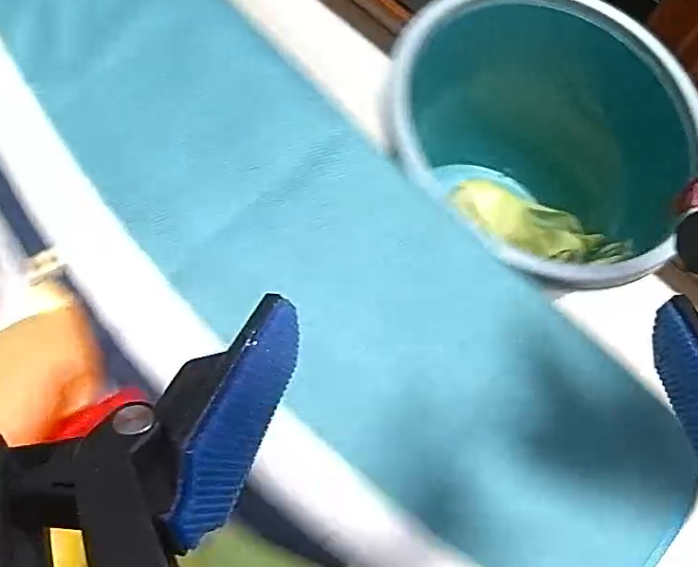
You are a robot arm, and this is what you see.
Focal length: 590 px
depth of the spot at pixel (158, 247)
(Unit: centimetres) No need to be exact. Answer in a sentence.
=> The distance between the lens and the spot at pixel (158, 247) is 25 cm.
Do you think the spot at pixel (129, 70) or the spot at pixel (266, 478) is closer to the camera? Answer in a sentence.
=> Measured from the camera, the closer of the spot at pixel (129, 70) and the spot at pixel (266, 478) is the spot at pixel (266, 478).
What's the depth of the spot at pixel (389, 197) in this frame? (Unit: centimetres) No need to be exact. Answer in a sentence.
=> The spot at pixel (389, 197) has a depth from the camera of 26 cm.
